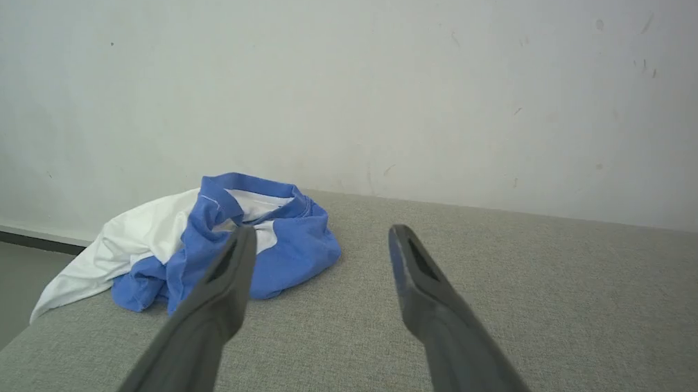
### the camera and the spot at (254, 126) more than 40 inches apart?
No.

### Give me the direct distance from the spot at (467, 147) to the spot at (409, 32). Answer in inches. Number only.
8.5

### How far from the camera would you say the spot at (409, 32) is? Answer in inches. Number only.
20.7

